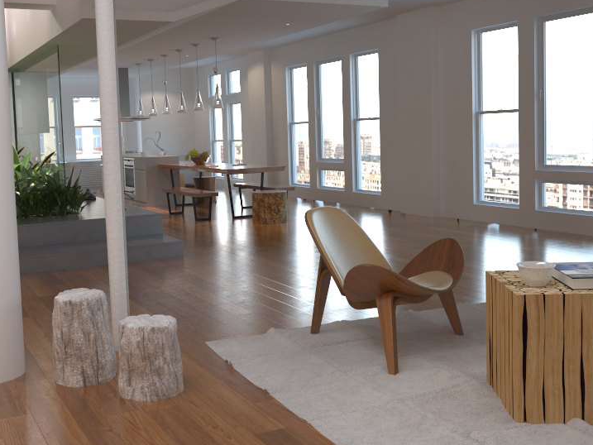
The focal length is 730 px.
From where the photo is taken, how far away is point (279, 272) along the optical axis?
6160 millimetres

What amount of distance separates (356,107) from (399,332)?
7525mm

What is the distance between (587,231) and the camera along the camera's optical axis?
7.75m

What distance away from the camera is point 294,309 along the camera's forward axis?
192 inches

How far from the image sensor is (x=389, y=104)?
10472 millimetres

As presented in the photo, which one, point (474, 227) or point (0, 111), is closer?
point (0, 111)

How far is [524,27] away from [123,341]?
6519 mm

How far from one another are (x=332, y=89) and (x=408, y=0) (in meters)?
3.19

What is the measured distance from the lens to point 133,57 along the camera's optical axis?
12226mm

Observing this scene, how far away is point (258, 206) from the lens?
9.46 meters

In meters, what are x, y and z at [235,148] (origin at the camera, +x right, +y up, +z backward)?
(-1.29, 1.56, -15.36)

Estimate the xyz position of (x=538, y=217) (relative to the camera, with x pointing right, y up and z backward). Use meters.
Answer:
(2.69, 0.06, -8.29)

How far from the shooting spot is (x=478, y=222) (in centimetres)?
905

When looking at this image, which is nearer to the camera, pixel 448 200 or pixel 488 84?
pixel 488 84

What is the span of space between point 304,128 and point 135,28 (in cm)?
578

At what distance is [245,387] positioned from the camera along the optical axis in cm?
341

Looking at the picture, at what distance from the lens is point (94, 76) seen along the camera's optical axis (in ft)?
51.4

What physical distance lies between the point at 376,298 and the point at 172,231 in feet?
18.7

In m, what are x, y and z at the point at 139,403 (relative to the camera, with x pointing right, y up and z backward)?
(-0.69, -0.79, -3.24)

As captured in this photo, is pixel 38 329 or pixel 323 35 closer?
pixel 38 329

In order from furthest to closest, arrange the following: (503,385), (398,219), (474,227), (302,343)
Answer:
1. (398,219)
2. (474,227)
3. (302,343)
4. (503,385)

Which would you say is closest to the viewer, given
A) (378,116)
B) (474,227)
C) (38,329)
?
(38,329)

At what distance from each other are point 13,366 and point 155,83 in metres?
13.6
